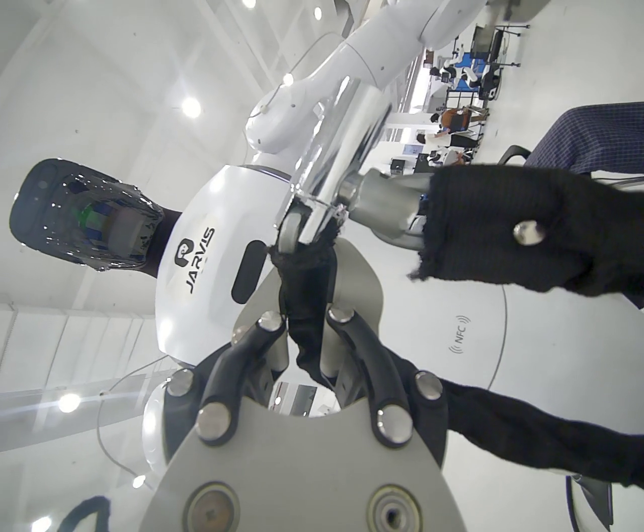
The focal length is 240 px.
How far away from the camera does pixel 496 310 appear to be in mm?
232

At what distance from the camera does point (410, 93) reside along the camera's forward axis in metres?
5.273

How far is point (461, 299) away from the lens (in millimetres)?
243

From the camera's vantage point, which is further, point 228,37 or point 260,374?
point 228,37

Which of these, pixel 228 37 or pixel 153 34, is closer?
pixel 153 34

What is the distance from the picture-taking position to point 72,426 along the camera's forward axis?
301.6 cm

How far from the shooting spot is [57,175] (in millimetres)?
346

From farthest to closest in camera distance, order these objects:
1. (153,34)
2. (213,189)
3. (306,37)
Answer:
(306,37)
(153,34)
(213,189)

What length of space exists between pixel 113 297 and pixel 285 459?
3786 mm

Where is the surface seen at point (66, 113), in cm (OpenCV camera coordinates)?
(-257.3, -155.7, 236.1)

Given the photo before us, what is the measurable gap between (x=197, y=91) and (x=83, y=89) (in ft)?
4.620

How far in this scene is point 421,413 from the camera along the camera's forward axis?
0.062 meters

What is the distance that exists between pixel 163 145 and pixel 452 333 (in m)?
4.060

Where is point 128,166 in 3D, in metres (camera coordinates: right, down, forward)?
(-2.306, -1.182, 3.002)

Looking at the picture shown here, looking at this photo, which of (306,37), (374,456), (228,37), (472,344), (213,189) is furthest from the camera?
(306,37)

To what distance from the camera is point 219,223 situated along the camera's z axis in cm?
26.0

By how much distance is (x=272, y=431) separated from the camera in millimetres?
58

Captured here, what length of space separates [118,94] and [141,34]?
80.4 cm

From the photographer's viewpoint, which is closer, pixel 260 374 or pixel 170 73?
pixel 260 374

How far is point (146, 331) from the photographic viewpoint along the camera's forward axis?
3.366 m

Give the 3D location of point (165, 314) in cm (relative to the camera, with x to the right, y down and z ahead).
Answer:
(-16.6, 6.3, 27.6)

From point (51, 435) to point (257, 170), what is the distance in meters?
4.740

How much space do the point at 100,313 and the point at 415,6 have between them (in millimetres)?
3829
